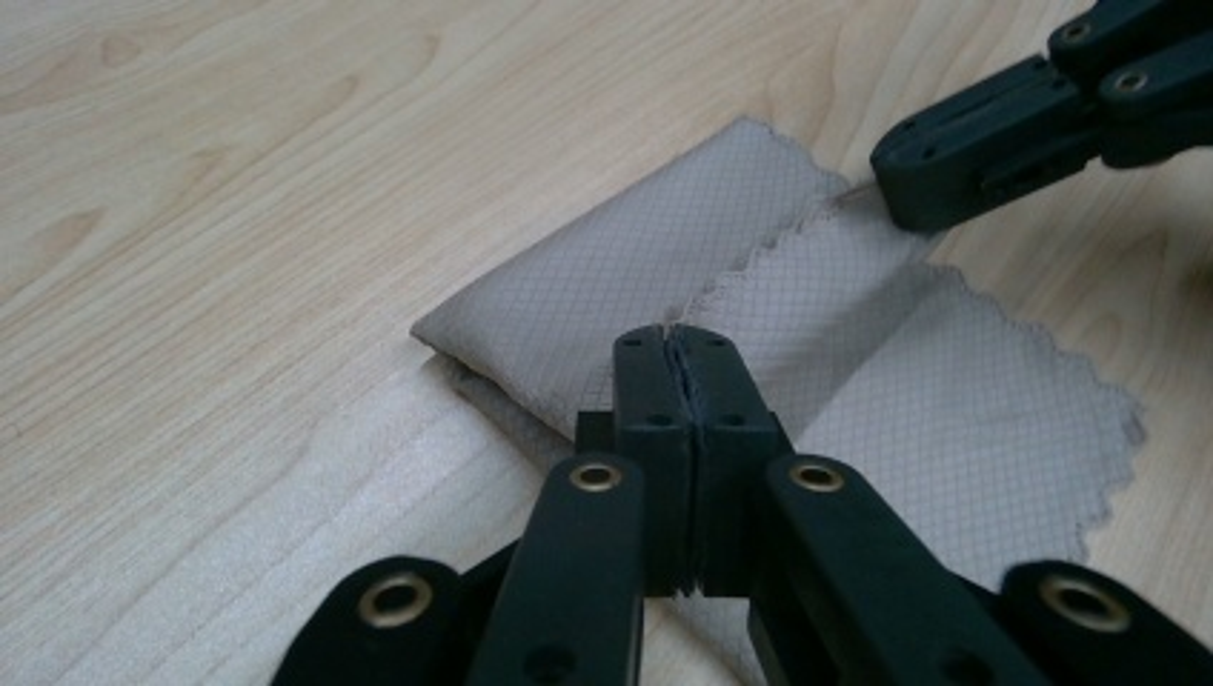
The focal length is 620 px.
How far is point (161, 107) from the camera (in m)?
0.186
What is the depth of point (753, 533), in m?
0.075
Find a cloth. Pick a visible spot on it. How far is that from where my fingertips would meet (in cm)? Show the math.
Where the fingertips would meet: pixel (663, 379), depth ≈ 11.2 cm
Cloth: pixel (934, 393), depth ≈ 15.9 cm
Ahead = object depth - fingertip depth = 15.9 - 11.2 = 4.7 cm
Right of the fingertips ≈ 7.4 cm
Down from the fingertips ≈ 0.6 cm
Straight-line distance = √(ahead² + right² + down²) = √(4.7² + 7.4² + 0.6²) = 8.8 cm
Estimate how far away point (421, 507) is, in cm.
13.6
